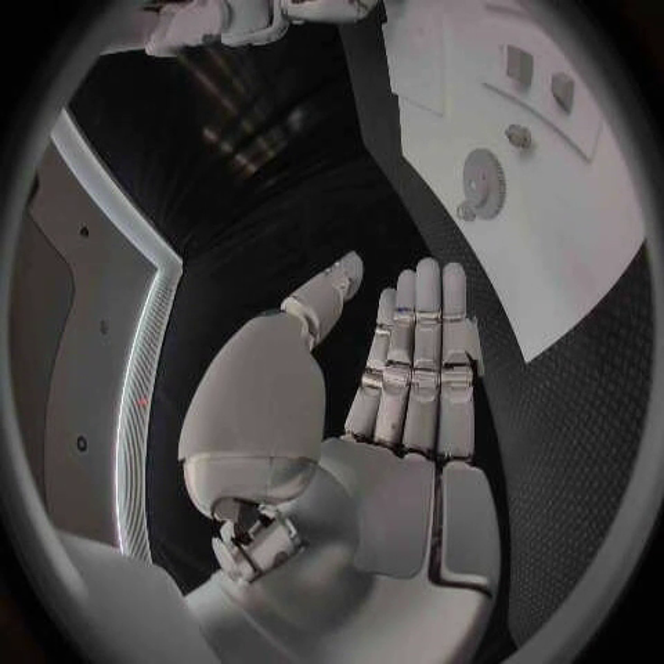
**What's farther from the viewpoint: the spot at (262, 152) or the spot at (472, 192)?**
The spot at (262, 152), it's more distant.

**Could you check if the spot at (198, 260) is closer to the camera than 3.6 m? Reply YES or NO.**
YES

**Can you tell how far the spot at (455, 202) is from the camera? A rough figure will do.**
That's 0.2 m.

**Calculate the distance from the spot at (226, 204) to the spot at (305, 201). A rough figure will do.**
0.7 m or so.

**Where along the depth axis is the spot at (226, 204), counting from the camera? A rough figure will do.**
About 1.4 m from the camera.

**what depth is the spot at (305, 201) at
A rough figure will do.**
Approximately 1.4 m.

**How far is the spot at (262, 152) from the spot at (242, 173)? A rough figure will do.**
~0.2 m

